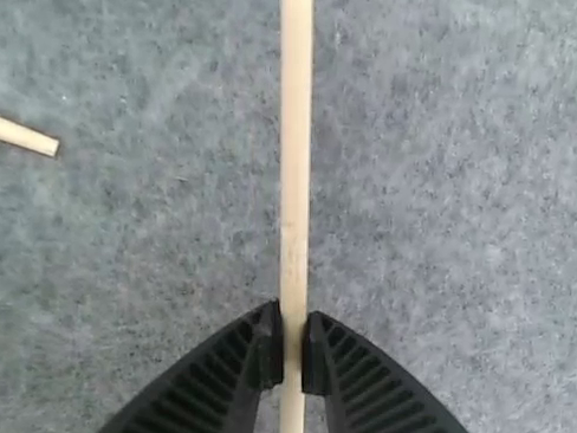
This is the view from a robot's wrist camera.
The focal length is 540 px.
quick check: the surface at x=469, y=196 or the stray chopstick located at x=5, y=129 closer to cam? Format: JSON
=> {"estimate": "stray chopstick located at x=5, y=129"}
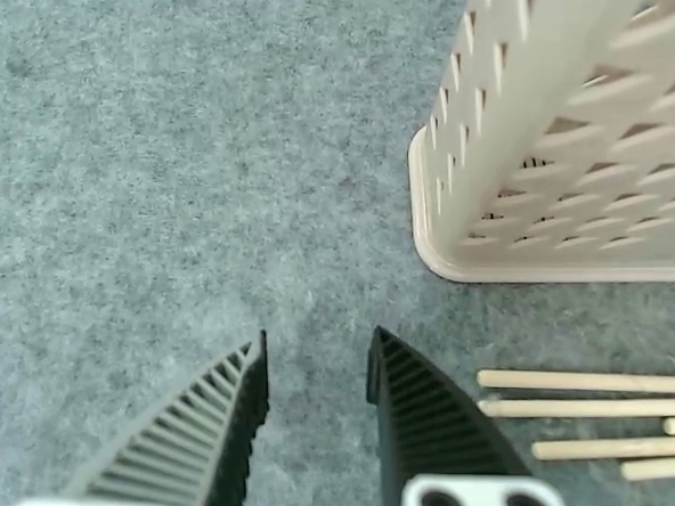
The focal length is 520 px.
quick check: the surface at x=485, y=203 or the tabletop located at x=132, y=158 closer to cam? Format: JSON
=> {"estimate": "surface at x=485, y=203"}
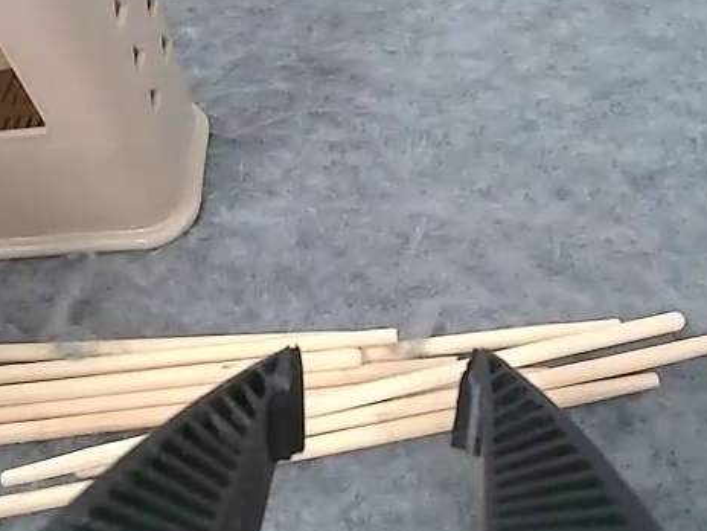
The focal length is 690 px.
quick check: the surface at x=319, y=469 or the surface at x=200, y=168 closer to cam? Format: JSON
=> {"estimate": "surface at x=319, y=469"}
